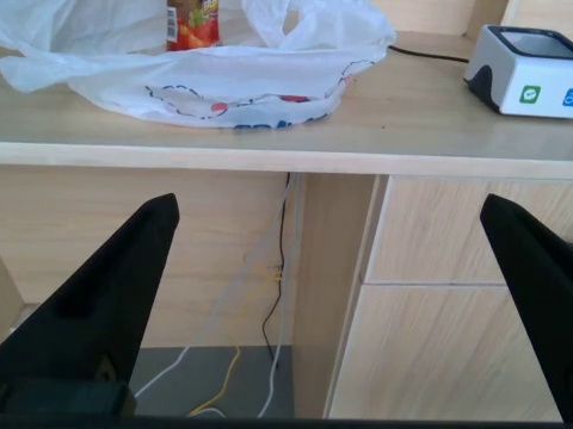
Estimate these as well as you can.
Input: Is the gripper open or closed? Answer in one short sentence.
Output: The gripper is open.
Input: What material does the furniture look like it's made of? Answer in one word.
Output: Wood
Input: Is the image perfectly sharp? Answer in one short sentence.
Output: No, the image is slightly soft and grainy.
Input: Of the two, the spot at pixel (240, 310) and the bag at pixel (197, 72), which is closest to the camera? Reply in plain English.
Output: The bag at pixel (197, 72).
